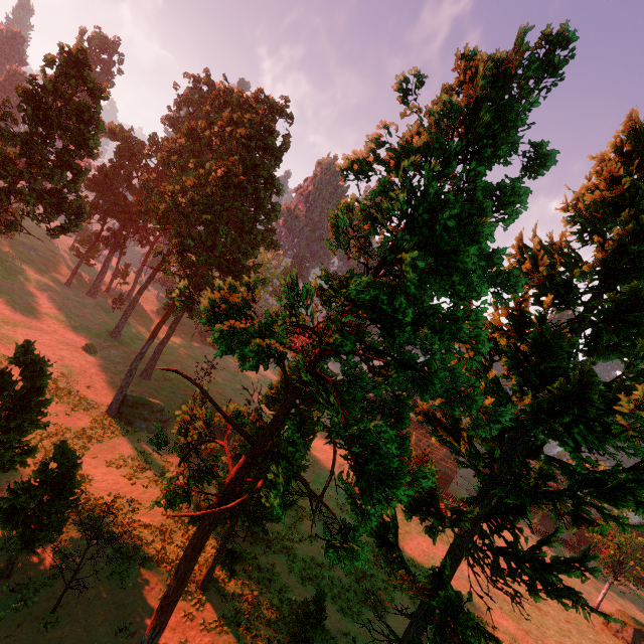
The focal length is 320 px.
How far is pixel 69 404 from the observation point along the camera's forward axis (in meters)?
27.8

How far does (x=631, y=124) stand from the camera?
13555 mm

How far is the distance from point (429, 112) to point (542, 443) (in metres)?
15.7

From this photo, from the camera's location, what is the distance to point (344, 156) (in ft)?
28.3

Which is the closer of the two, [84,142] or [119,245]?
[84,142]

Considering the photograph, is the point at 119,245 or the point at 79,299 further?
the point at 119,245

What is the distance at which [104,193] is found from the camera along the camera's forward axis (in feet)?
163

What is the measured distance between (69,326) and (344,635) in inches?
1666

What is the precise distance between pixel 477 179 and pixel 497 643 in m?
13.9

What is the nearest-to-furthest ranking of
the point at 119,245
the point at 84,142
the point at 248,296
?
1. the point at 248,296
2. the point at 84,142
3. the point at 119,245

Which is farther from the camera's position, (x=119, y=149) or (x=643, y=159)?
(x=119, y=149)

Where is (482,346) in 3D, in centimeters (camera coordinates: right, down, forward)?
(345, 53, 693)

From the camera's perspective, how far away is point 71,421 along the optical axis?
2628cm

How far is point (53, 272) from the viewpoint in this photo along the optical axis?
174ft

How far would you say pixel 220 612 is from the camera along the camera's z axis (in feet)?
56.7

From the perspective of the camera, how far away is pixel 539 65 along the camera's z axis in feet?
25.0

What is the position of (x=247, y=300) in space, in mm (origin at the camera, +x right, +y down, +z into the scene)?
(-2679, -773, 11508)

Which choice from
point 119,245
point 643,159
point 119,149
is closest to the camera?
point 643,159

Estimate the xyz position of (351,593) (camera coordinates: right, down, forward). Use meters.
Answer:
(2.19, 19.96, 23.70)

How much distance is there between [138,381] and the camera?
37.8 m

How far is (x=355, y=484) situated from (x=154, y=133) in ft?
215

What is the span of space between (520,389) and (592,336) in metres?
6.15

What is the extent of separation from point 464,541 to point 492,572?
136 cm
